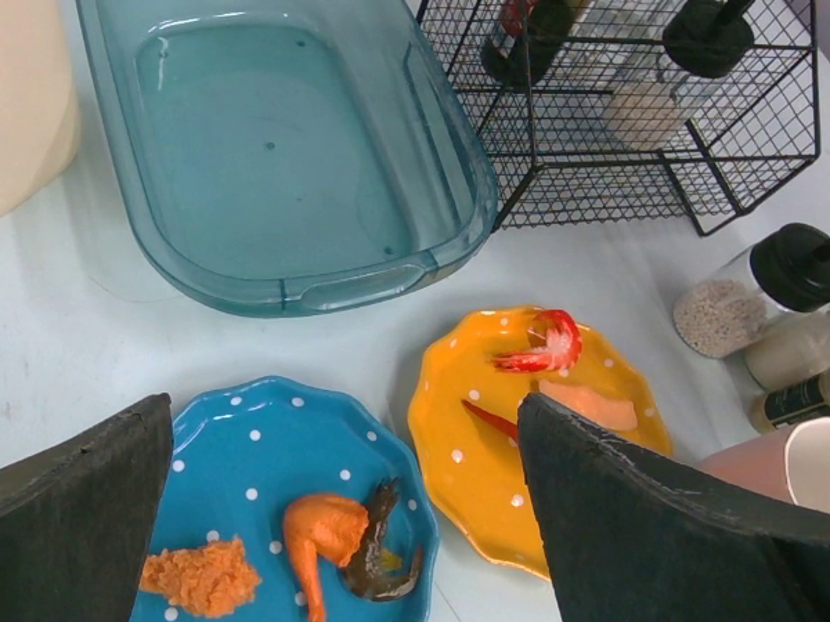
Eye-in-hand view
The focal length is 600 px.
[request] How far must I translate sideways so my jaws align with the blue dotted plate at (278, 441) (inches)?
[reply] left 1.8 in
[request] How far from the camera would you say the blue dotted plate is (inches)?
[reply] 15.3 in
